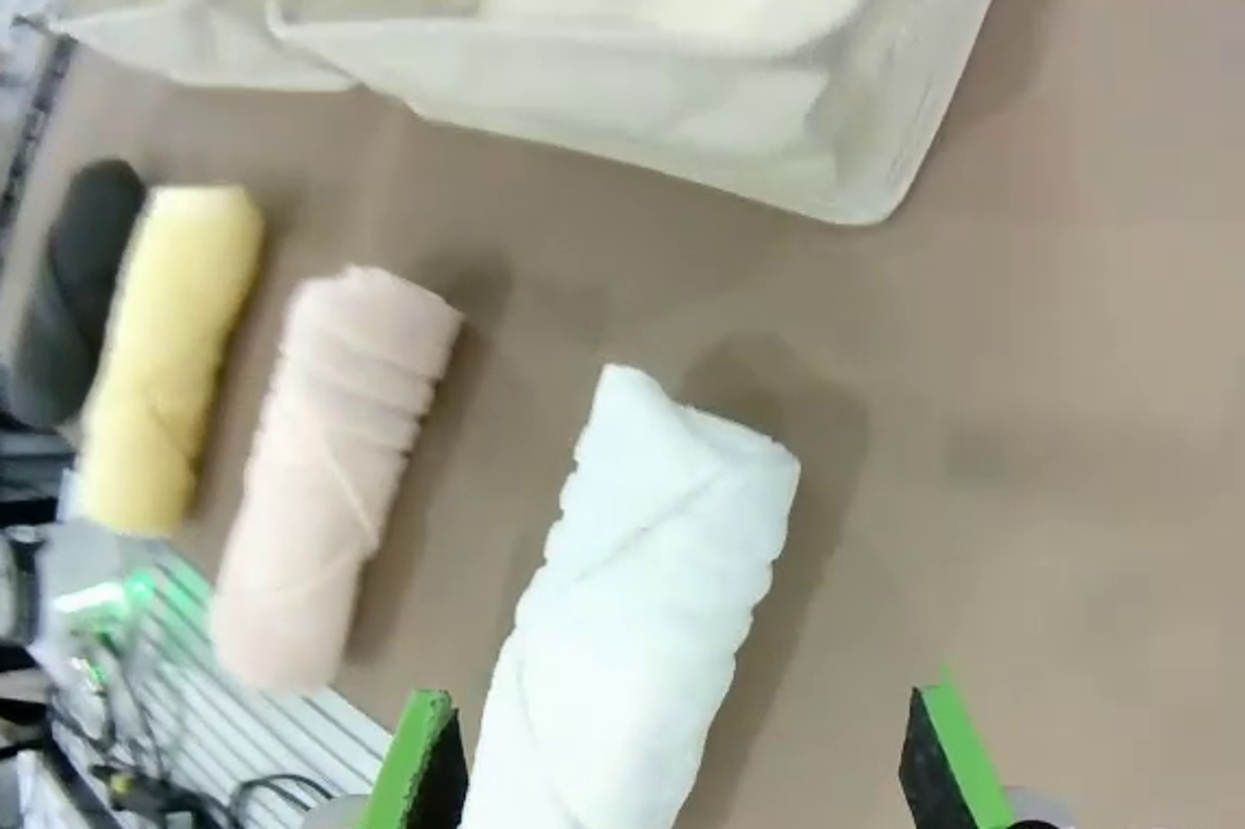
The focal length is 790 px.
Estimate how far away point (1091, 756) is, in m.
0.283
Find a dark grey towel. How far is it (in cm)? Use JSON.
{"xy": [75, 288], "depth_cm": 43.2}
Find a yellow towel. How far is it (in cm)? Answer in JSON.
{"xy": [196, 246], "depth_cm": 37.1}
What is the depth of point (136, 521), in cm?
39.9
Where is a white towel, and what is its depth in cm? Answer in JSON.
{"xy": [617, 660], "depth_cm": 26.8}
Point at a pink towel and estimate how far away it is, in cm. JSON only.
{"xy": [371, 338], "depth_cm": 31.9}
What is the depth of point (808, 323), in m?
0.314
